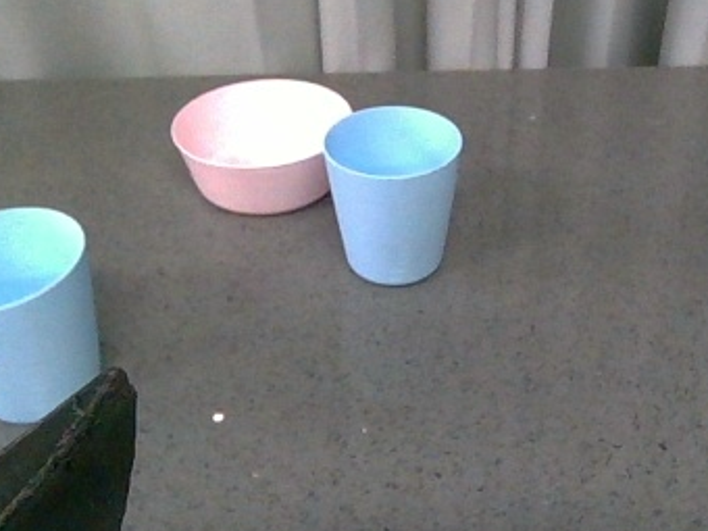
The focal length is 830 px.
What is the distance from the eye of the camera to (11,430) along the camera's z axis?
0.413m

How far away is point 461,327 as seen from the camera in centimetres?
45.3

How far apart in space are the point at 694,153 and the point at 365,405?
0.337 m

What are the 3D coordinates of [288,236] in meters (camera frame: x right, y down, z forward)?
(-0.041, -0.019, 0.529)

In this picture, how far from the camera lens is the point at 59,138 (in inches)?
25.40

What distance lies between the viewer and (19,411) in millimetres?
407

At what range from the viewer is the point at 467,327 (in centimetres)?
45.3

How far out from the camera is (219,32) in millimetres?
708

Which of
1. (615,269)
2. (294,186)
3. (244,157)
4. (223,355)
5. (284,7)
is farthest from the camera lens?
(284,7)

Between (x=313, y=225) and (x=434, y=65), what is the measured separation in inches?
10.13

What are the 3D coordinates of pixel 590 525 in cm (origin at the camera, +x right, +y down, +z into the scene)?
(10.0, 10.9, 35.2)

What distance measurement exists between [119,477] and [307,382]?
33.0cm

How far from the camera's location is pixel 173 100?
687 millimetres

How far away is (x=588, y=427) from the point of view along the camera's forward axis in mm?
393

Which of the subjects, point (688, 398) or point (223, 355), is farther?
point (223, 355)

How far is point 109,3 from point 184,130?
219 millimetres

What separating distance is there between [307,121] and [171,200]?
110mm

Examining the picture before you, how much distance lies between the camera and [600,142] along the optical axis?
1.990ft

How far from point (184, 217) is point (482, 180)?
20.3cm

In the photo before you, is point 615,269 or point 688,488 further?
point 615,269

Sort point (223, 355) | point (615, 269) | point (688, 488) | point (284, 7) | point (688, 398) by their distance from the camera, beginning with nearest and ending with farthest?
1. point (688, 488)
2. point (688, 398)
3. point (223, 355)
4. point (615, 269)
5. point (284, 7)

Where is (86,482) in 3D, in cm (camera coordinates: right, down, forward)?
(-2.7, 2.2, 8.9)

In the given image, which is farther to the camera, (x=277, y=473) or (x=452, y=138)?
(x=452, y=138)
